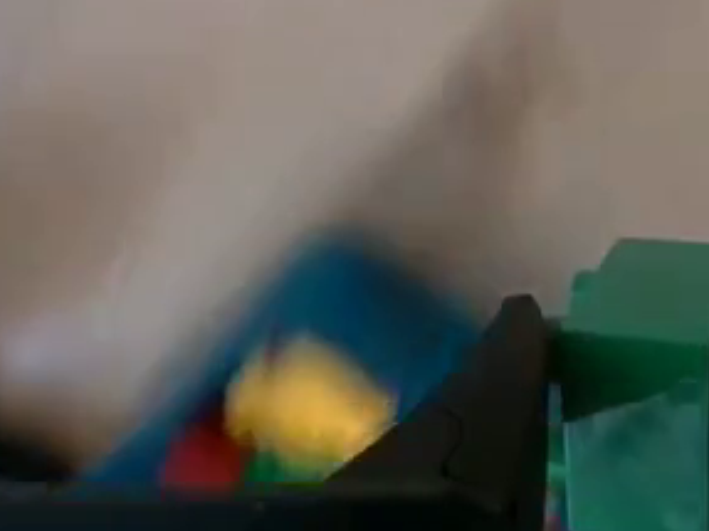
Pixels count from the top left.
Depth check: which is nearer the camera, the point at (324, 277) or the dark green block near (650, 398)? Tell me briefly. I'd say the dark green block near (650, 398).
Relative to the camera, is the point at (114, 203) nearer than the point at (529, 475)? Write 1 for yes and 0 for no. 0
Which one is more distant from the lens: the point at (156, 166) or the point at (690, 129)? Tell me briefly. The more distant is the point at (156, 166).
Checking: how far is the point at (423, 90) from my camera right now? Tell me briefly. Its depth is about 8.7in.
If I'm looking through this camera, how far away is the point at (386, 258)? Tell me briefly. It's about 9.9in away.
